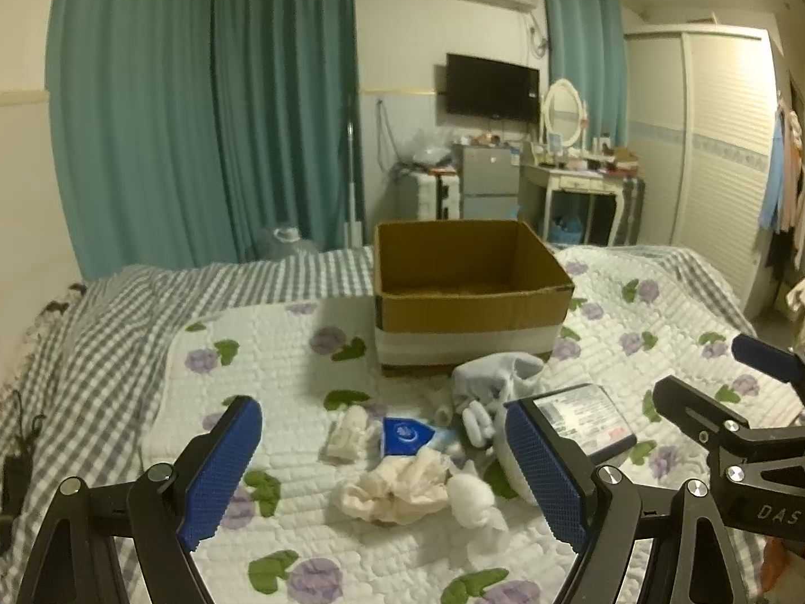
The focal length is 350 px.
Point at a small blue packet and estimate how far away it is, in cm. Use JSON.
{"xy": [403, 437], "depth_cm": 29.0}
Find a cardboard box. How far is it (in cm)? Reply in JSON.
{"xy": [444, 309], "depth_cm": 33.3}
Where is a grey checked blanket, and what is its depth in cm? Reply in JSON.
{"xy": [93, 373], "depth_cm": 29.3}
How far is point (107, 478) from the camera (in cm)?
22.0
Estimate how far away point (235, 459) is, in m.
0.09
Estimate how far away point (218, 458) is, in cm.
7.8
